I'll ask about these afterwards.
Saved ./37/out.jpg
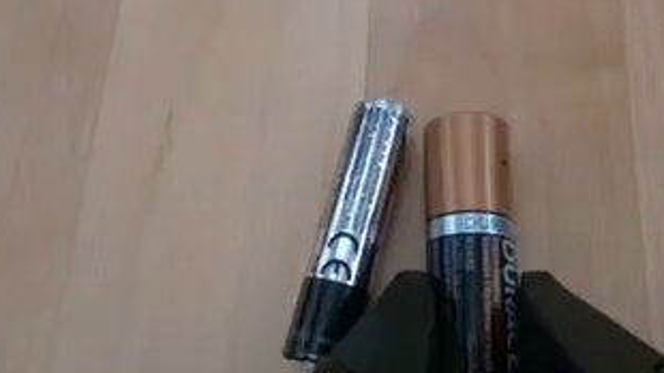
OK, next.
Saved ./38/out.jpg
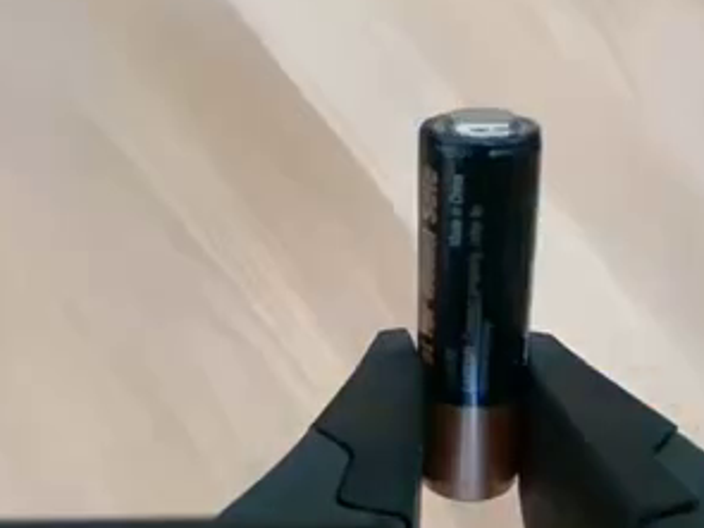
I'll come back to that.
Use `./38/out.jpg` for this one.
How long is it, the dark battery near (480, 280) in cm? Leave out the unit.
4.6
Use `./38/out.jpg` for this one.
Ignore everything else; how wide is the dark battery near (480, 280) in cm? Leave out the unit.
1.2
